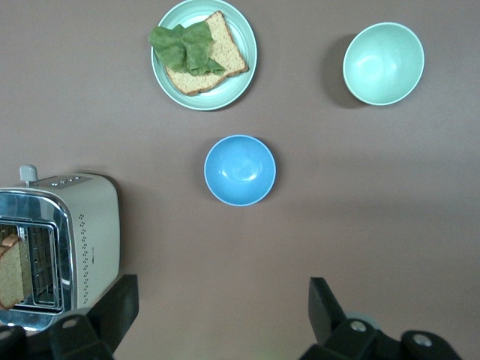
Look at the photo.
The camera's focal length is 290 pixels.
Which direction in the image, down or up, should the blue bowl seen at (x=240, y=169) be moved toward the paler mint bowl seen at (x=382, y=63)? Up.
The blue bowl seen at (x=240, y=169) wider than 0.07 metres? Yes.
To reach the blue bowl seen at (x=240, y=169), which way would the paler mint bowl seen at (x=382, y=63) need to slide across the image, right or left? Left.
